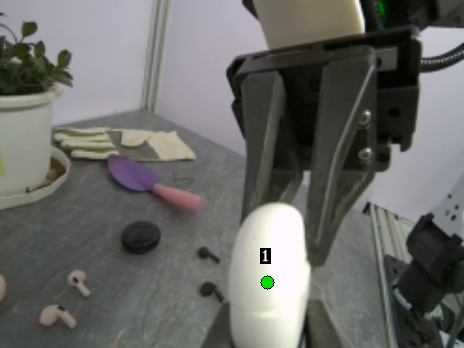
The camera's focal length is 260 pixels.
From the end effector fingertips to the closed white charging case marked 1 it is 3.4 cm.
